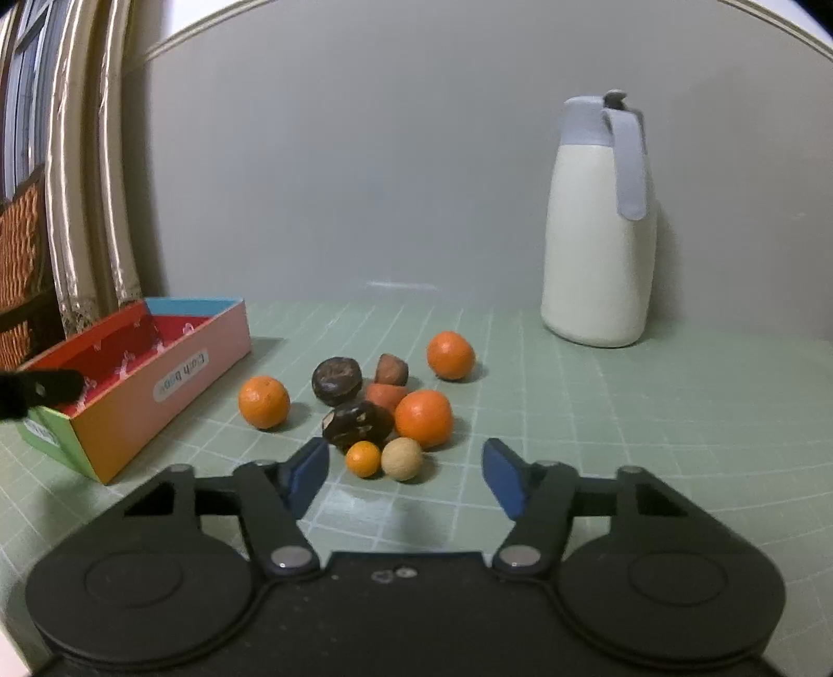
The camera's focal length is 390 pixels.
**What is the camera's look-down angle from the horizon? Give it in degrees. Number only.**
23

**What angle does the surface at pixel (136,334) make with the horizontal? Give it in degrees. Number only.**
85

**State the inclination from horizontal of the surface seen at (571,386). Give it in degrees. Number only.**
0

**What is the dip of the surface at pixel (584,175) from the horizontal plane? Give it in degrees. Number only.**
83

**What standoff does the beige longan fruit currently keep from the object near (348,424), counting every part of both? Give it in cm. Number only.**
1.3

